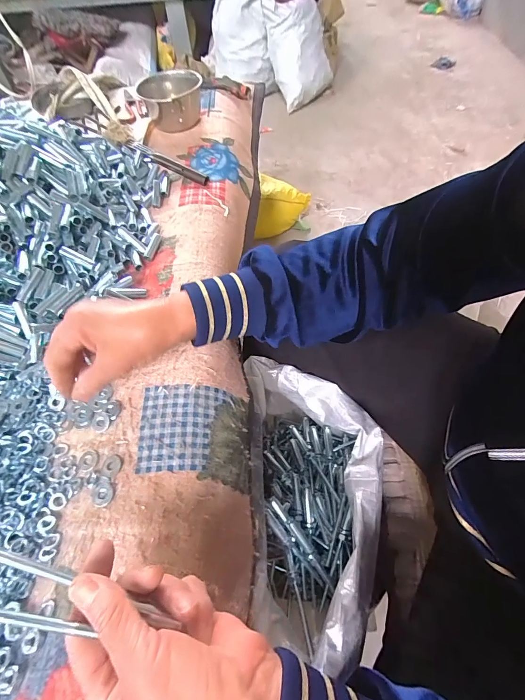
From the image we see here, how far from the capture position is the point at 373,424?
411mm

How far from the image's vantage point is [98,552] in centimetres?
21.0

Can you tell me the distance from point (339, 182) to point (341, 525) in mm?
1386

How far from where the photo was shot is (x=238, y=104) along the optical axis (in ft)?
2.432

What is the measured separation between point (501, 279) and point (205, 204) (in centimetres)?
40.1

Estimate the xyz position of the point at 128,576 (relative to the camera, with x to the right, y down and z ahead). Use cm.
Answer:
(-8.0, 13.6, 20.6)

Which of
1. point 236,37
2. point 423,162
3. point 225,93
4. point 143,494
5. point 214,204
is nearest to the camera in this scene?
point 143,494

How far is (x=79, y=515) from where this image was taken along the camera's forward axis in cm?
29.1

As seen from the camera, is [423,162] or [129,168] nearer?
[129,168]

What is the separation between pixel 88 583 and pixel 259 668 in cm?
10.3

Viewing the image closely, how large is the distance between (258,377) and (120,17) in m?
2.401

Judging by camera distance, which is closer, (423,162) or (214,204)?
(214,204)

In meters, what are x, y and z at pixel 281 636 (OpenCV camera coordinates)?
(0.019, 0.286, 0.343)

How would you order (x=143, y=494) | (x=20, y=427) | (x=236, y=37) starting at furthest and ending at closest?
(x=236, y=37), (x=20, y=427), (x=143, y=494)

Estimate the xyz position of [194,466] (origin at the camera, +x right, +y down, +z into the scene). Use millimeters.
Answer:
(-60, 103, 303)

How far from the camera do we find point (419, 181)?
4.957 ft

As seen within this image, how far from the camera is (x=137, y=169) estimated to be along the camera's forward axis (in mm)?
550

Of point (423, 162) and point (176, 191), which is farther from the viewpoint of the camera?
point (423, 162)

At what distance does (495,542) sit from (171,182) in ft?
2.040

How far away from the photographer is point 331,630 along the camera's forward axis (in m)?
0.310

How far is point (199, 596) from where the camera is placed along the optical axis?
8.16 inches

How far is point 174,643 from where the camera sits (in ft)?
0.582

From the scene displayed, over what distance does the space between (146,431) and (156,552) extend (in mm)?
102
